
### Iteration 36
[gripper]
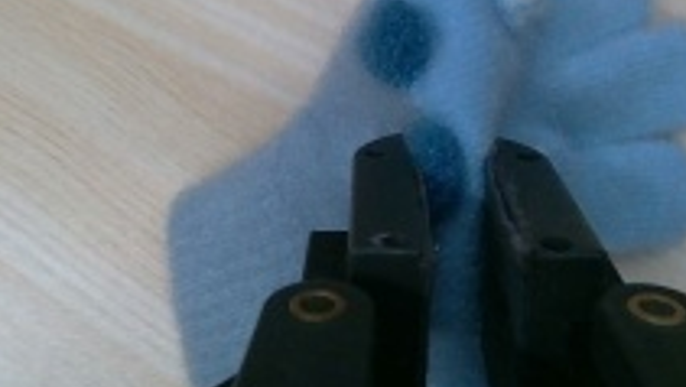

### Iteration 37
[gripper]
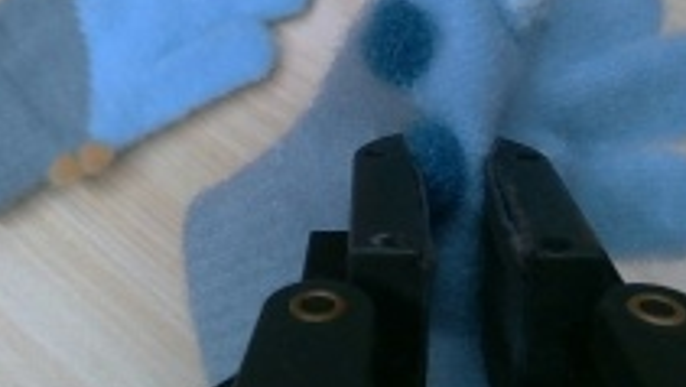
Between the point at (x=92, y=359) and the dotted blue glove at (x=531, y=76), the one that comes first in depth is the dotted blue glove at (x=531, y=76).
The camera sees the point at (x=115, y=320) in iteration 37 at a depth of 0.22 m.
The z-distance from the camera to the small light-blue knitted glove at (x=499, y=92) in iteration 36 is 0.09 m.
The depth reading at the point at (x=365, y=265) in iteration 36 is 0.07 m.
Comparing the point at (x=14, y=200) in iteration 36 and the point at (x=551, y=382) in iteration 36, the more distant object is the point at (x=14, y=200) in iteration 36.
